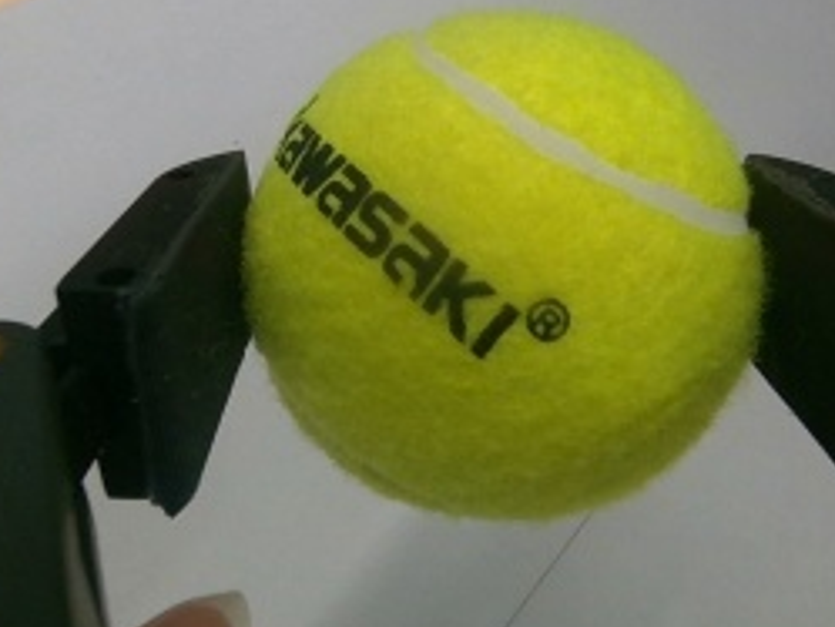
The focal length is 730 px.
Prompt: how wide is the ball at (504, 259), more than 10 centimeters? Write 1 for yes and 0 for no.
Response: 0

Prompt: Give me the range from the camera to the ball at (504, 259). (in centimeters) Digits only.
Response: 8.2

